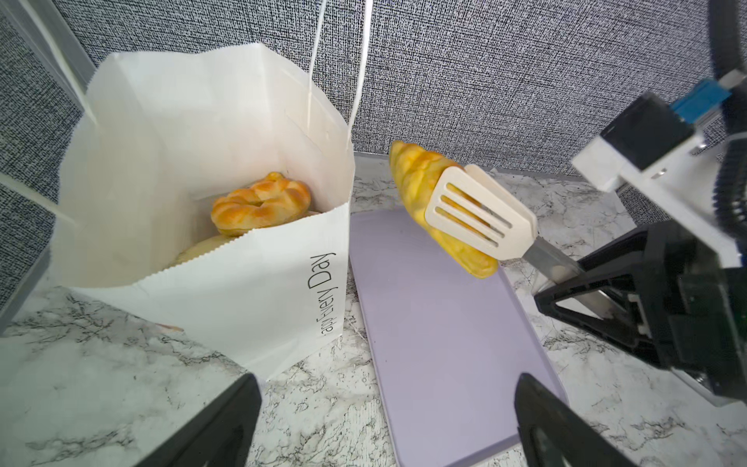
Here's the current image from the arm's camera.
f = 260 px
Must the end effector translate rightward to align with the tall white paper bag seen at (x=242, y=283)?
no

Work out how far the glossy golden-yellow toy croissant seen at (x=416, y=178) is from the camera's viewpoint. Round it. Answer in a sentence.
The z-distance from the camera to the glossy golden-yellow toy croissant seen at (x=416, y=178) is 24 cm.

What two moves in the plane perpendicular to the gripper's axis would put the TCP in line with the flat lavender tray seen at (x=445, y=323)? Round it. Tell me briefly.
Move the gripper 10 cm right and 21 cm down.

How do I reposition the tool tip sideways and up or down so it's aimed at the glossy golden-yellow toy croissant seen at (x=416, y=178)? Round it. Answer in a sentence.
The gripper is lined up with the glossy golden-yellow toy croissant seen at (x=416, y=178) once it moves 3 cm right and 3 cm up.

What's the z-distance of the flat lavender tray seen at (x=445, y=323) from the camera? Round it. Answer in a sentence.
The depth of the flat lavender tray seen at (x=445, y=323) is 42 cm.

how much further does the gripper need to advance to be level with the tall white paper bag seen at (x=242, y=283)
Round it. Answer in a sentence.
Measured along the approach axis, the fingertips are short of the tall white paper bag seen at (x=242, y=283) by 7 cm.

